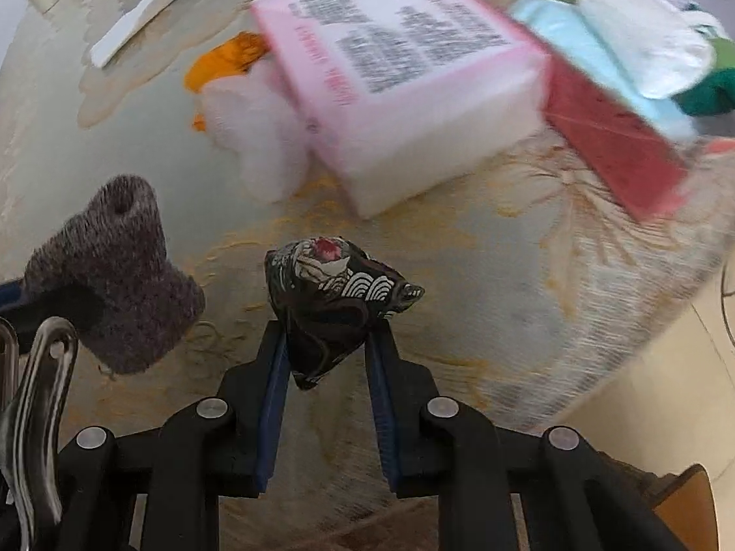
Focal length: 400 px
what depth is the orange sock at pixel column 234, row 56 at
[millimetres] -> Approx. 226 mm.
